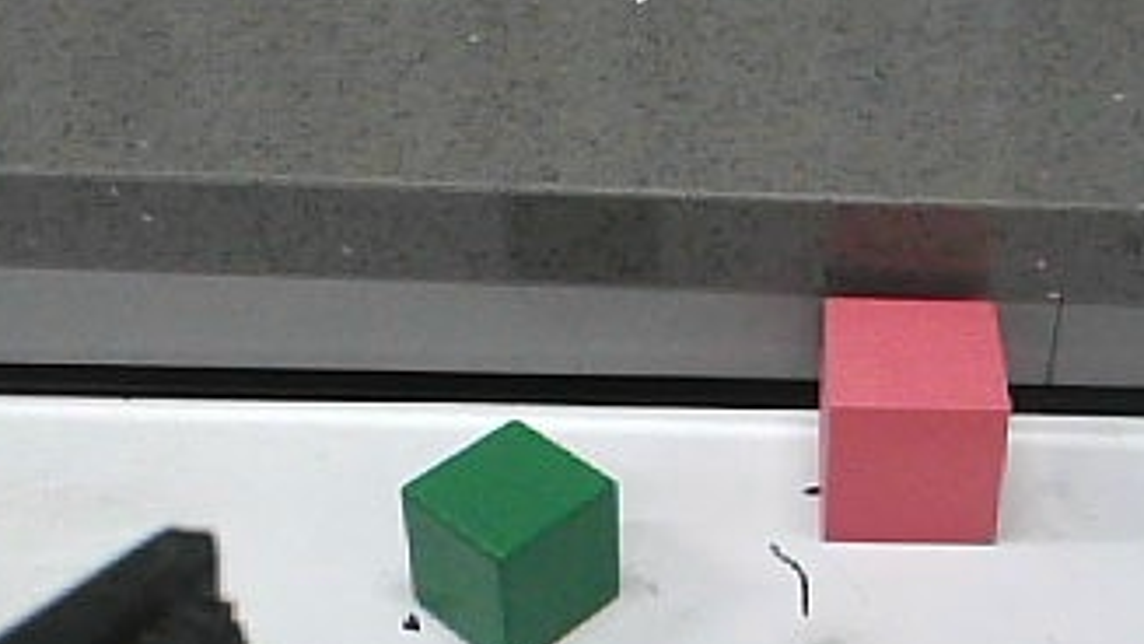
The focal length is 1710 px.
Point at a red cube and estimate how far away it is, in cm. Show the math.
Location: (911, 369)
Edges: (916, 302), (916, 540)
Size in pixels = 540 - 302 = 238 px
Physical size ≈ 8.1 cm
Distance from the camera = focal length × physical size / size in pixels = 1710 × 8.1 / 238 = 58.2 cm
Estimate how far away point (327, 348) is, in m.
0.632
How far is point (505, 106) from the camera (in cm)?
63.0
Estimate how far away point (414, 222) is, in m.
0.594
